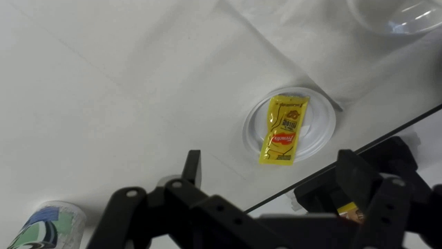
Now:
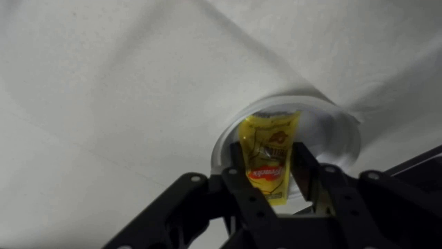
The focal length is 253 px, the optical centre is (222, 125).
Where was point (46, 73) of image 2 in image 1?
[164, 67]
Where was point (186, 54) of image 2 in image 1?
[245, 60]
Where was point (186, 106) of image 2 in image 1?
[238, 92]
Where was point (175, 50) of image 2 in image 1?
[239, 58]
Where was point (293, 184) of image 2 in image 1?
[298, 150]
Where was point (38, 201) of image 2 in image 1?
[122, 159]
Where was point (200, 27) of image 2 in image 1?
[255, 46]
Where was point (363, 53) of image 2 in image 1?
[342, 64]
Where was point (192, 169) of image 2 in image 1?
[232, 138]
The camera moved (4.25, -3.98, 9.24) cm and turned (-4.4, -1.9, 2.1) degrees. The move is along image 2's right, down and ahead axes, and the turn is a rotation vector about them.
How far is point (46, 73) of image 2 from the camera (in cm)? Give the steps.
Match in image 1: (164, 67)
Lens distortion: small
Corrected for the turn = (164, 67) rotated by (4.4, 1.9, -2.1) degrees = (169, 49)
Shift in x = 169 - 46 = 123 px
Pixels from centre = 169 - 222 = -53 px
Depth = (focal length * move right - pixels from centre * move ahead) / shift = (253 * 4.25 - (-53) * 9.24) / 123 = (1075.25 - (-489.72)) / 123 = 1564.97 / 123 = 12.7 cm
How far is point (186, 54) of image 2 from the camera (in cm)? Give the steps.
Match in image 1: (245, 60)
Lens distortion: small
Corrected for the turn = (245, 60) rotated by (4.4, 1.9, -2.1) degrees = (251, 38)
Shift in x = 251 - 186 = 65 px
Pixels from centre = 251 - 222 = 29 px
Depth = (focal length * move right - pixels from centre * move ahead) / shift = (253 * 4.25 - 29 * 9.24) / 65 = (1075.25 - 267.96) / 65 = 807.29 / 65 = 12.4 cm
